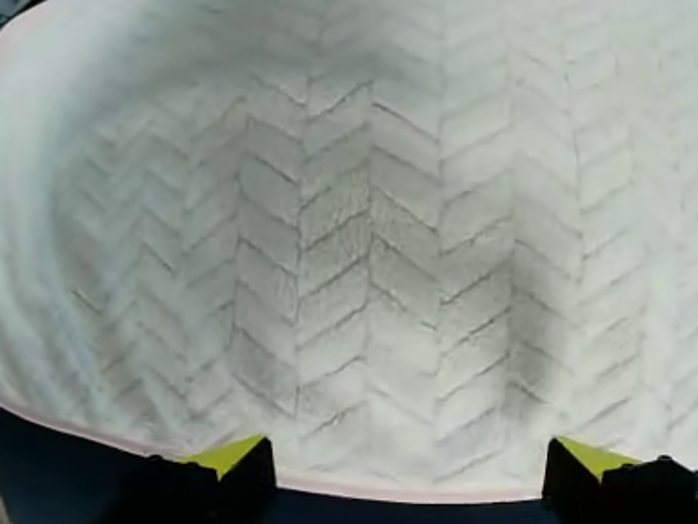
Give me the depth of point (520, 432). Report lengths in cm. 11.7
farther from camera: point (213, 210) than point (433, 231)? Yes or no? Yes.
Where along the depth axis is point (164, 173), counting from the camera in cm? 16.1
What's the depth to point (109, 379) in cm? 16.0
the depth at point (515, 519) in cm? 11.7
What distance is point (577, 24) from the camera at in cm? 13.0
